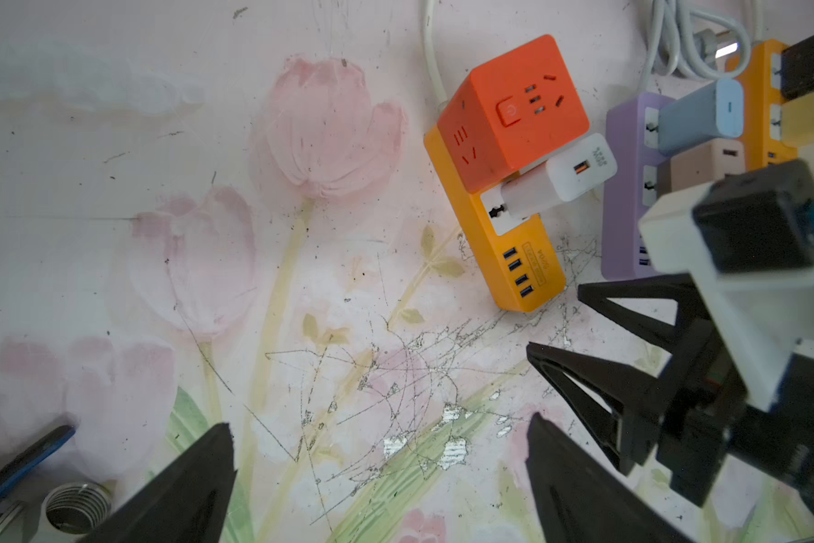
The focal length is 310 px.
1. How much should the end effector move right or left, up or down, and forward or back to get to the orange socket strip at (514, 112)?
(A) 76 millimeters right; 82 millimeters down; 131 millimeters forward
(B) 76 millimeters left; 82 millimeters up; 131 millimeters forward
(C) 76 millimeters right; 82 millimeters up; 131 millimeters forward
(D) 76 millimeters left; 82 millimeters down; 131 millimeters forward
C
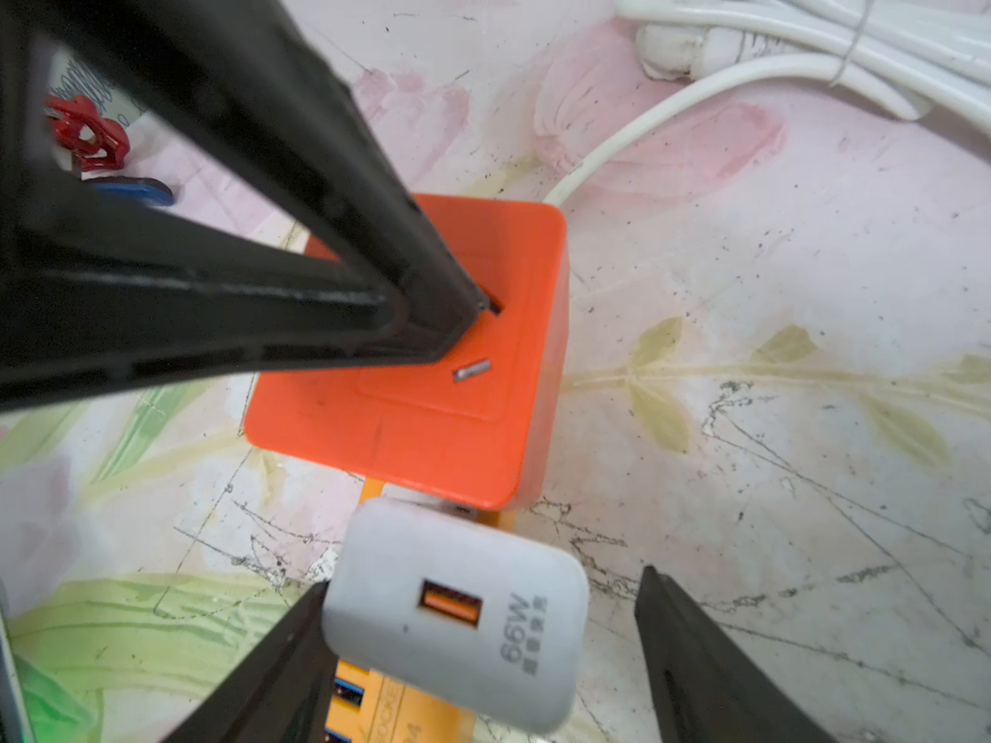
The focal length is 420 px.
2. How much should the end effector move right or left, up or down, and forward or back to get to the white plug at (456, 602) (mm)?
6 millimeters left; 14 millimeters up; 10 millimeters back
